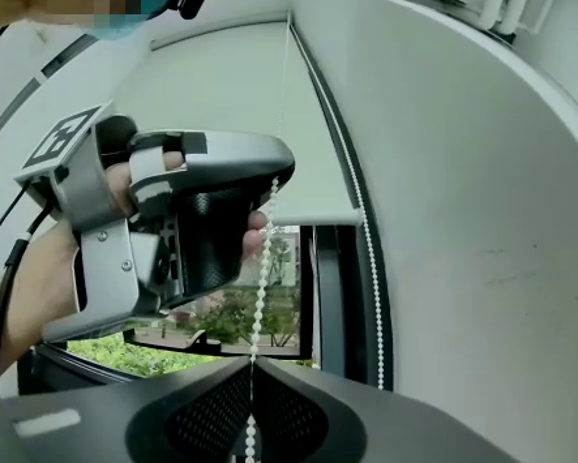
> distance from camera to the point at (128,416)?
approx. 2.9 centimeters
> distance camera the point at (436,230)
approx. 15.8 centimeters
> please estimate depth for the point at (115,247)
approx. 7.4 centimeters
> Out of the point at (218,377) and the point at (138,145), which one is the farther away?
the point at (138,145)
